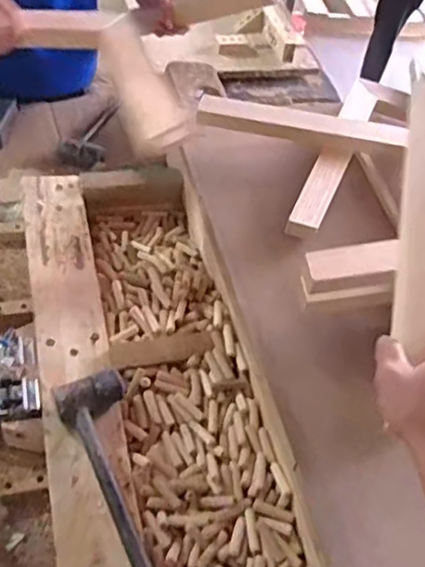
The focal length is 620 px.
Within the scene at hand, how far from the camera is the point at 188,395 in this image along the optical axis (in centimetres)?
83.9

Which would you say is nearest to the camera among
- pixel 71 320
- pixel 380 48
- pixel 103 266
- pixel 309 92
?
pixel 71 320

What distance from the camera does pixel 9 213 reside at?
3.631ft

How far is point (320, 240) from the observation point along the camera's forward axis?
941mm

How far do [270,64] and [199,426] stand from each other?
3.301ft

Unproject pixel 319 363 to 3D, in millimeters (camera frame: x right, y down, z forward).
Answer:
(147, 110, 841)

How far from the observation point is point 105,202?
1108mm

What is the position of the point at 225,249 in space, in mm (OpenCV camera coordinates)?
(19, -51, 925)

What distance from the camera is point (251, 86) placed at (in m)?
1.471

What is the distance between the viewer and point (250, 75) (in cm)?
148.2

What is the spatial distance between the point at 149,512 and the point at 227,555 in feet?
0.342

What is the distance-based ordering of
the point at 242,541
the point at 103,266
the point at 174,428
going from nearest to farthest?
1. the point at 242,541
2. the point at 174,428
3. the point at 103,266

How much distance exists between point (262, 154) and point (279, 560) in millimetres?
655

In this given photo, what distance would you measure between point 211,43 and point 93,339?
2.966 ft

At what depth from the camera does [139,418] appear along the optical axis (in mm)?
813

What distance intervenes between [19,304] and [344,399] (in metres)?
0.503

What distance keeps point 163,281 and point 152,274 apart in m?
0.024

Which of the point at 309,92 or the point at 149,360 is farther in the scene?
the point at 309,92

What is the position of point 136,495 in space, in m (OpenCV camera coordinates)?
(-0.091, 0.256, 0.740)

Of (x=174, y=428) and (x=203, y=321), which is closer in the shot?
(x=174, y=428)

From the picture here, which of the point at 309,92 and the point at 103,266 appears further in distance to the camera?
the point at 309,92

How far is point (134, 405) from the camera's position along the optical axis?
0.822 metres

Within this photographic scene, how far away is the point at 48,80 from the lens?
50.26 inches
